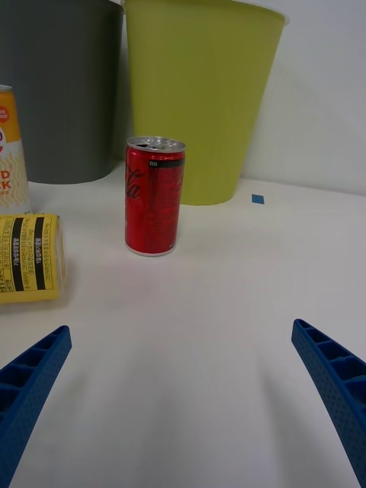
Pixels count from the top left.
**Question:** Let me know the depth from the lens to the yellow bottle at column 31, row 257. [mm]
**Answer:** 191 mm

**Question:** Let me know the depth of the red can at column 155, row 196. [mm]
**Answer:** 262 mm

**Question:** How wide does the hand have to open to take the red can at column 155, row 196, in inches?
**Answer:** 2.0 in

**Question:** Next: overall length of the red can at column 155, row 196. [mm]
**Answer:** 111 mm

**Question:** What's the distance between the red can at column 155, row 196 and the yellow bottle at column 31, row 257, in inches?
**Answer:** 4.5 in

